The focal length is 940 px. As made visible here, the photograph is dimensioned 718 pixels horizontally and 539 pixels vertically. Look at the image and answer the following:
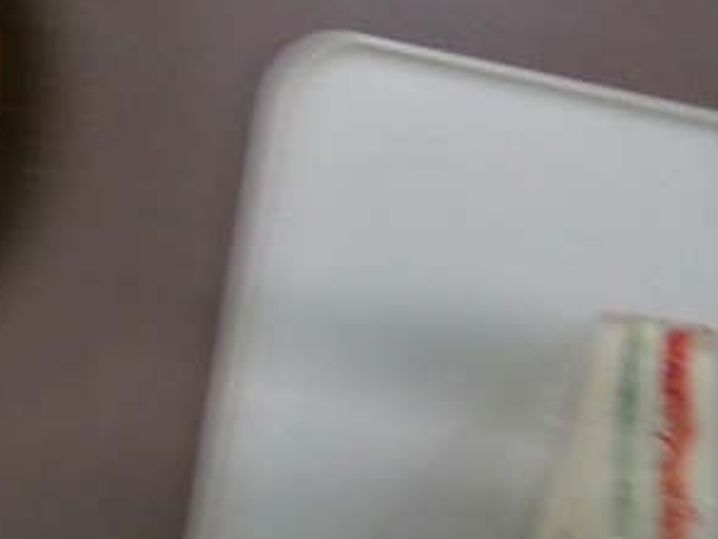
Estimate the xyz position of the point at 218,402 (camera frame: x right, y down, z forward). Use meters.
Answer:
(-0.061, 0.059, 0.417)

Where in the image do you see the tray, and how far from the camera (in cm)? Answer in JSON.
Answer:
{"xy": [383, 332], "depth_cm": 40.3}

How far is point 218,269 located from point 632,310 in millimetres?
177

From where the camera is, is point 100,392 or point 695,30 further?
point 100,392

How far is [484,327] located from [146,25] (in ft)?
0.614

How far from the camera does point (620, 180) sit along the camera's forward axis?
1.248ft

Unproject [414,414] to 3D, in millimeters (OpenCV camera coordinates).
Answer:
(25, 64, 407)

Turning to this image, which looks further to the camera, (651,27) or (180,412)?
(180,412)

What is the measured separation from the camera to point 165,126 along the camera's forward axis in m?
0.401

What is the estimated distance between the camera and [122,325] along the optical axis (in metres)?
0.418

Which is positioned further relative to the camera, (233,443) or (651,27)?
(233,443)

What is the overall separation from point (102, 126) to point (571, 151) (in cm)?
19.5

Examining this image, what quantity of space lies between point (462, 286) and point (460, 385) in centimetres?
4.4

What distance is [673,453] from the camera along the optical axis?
392mm

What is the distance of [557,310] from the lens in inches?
15.43

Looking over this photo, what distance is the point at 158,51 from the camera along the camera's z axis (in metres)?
0.397

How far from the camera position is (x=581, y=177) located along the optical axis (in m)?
0.382

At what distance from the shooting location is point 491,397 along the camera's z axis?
1.317ft
